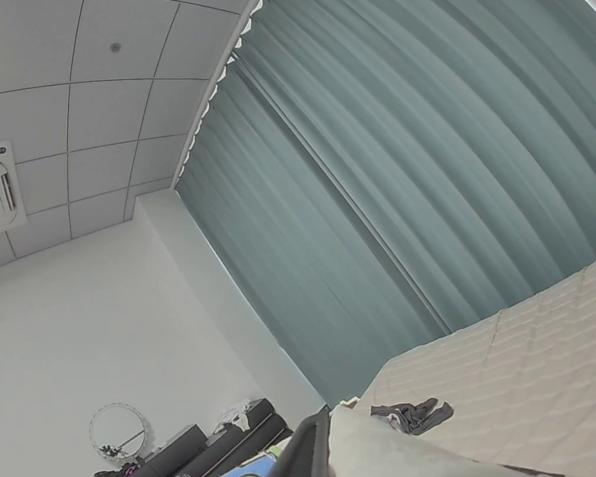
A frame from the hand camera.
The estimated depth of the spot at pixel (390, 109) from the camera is 1588 millimetres.
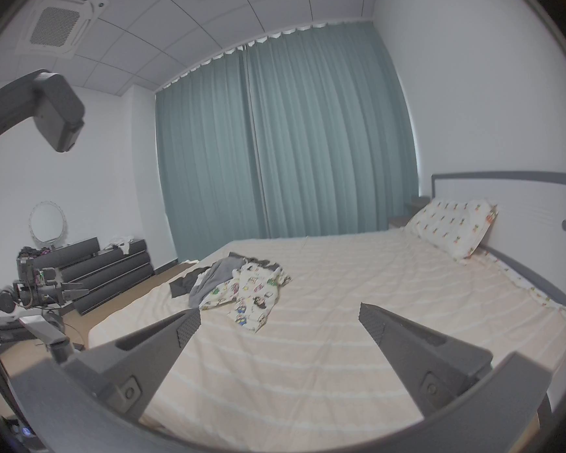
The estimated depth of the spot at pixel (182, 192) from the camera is 2116 millimetres.
